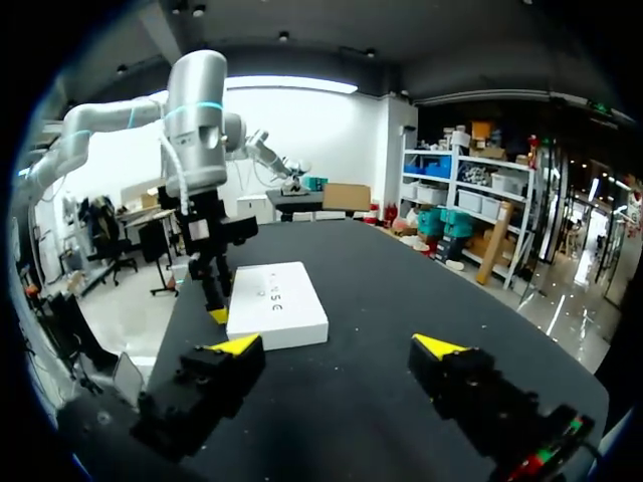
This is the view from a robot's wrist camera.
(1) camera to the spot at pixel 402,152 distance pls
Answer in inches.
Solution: 131.4 in
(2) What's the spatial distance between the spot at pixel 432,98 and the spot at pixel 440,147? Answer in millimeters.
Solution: 1076 mm
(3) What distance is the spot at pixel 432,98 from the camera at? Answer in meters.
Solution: 2.623 m
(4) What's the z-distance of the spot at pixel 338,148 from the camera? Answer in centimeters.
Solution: 325.3 cm
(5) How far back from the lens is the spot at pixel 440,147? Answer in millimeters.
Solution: 2652 mm
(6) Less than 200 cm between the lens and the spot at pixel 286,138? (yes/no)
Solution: no
